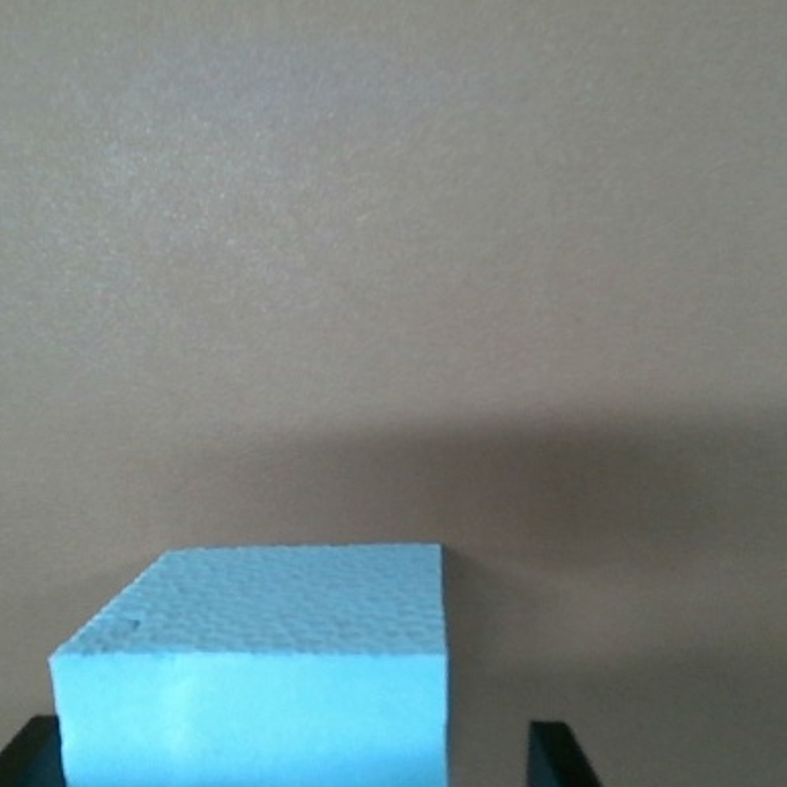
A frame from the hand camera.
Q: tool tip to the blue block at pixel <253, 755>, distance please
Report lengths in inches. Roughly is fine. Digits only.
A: 2
